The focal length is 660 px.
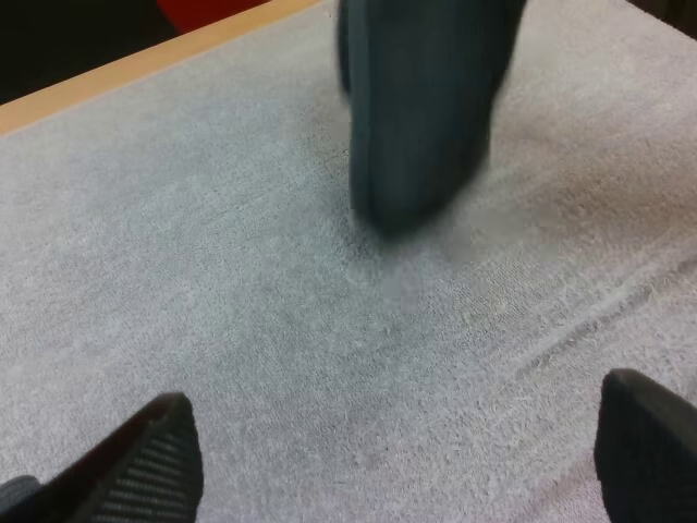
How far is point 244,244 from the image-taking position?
1.605 ft

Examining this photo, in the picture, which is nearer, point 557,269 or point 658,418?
point 658,418

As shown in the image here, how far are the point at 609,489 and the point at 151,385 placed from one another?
0.368m

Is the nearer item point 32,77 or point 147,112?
point 147,112

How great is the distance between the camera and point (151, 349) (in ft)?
1.431

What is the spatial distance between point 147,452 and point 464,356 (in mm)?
366

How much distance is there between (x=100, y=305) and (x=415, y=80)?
26.1cm

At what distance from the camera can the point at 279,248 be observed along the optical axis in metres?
0.488

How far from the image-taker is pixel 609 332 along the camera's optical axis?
0.450 meters

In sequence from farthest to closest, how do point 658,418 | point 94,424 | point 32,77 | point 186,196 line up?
1. point 32,77
2. point 186,196
3. point 94,424
4. point 658,418

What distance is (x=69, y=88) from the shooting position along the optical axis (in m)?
0.588

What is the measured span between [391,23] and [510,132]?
250mm

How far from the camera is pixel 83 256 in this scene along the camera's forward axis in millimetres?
480

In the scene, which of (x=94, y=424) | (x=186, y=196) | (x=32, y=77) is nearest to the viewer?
(x=94, y=424)

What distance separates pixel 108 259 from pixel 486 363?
0.904 feet

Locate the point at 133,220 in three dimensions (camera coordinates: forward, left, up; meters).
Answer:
(0.501, 0.173, 0.039)

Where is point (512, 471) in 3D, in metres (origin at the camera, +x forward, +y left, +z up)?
(0.391, -0.087, -0.116)

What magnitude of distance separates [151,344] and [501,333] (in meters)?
0.232

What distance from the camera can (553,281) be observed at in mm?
475

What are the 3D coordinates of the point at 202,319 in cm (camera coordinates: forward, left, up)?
(45.0, 11.0, -3.2)

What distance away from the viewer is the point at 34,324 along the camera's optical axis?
0.446 meters

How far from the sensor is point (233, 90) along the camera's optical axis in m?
0.592

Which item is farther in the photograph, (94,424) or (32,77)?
(32,77)
